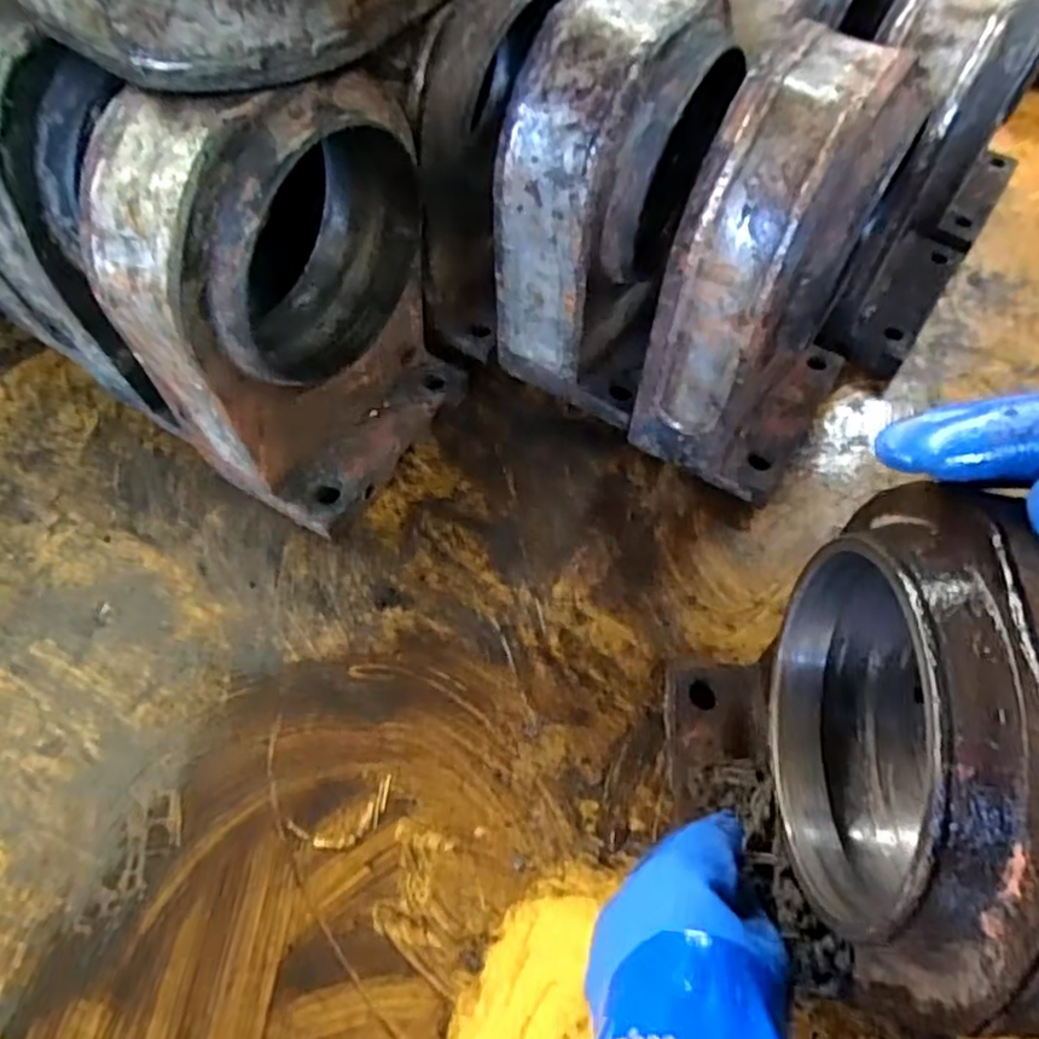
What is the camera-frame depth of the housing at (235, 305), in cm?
55.6
